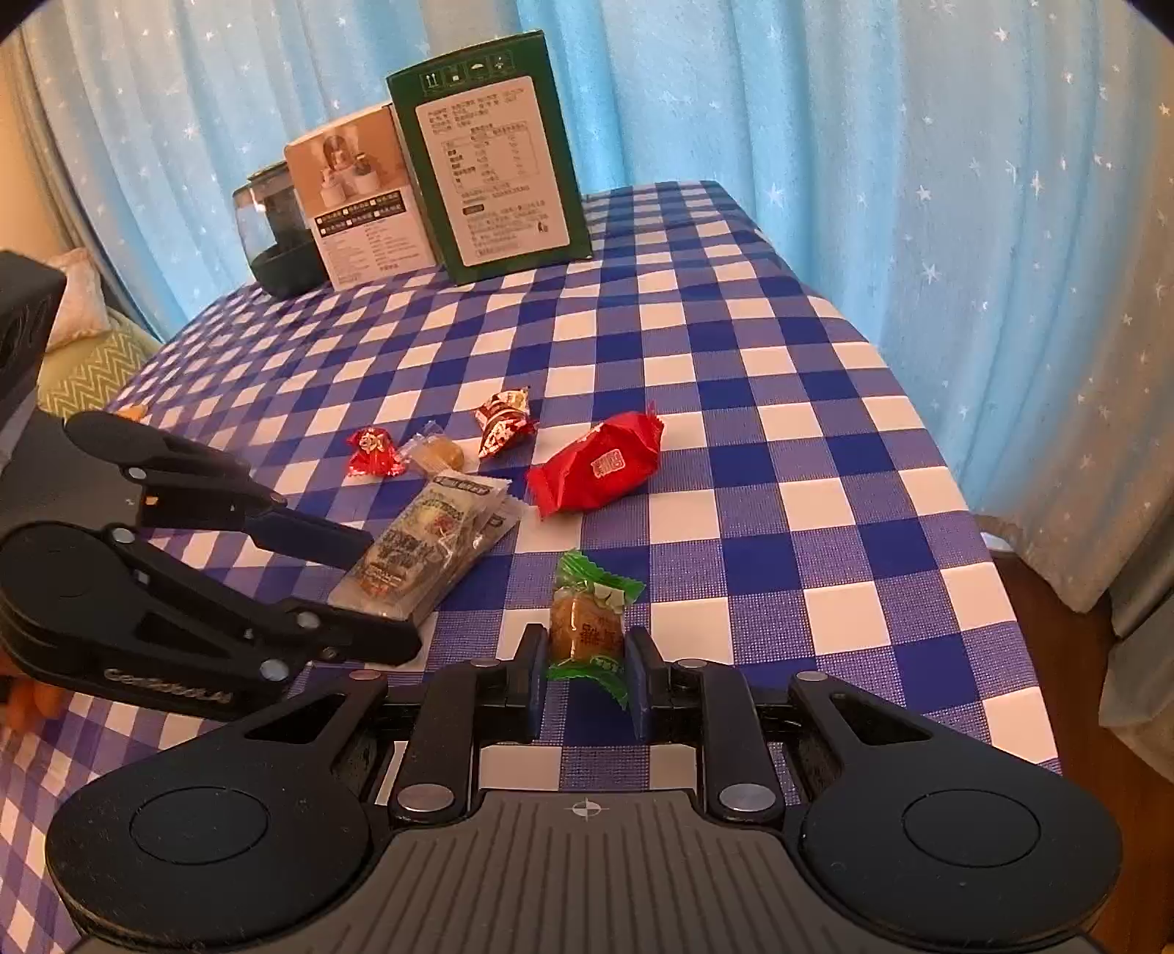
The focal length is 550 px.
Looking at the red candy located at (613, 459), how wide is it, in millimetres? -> 29 mm or so.
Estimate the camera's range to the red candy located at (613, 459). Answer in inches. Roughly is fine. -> I'd say 9 in.
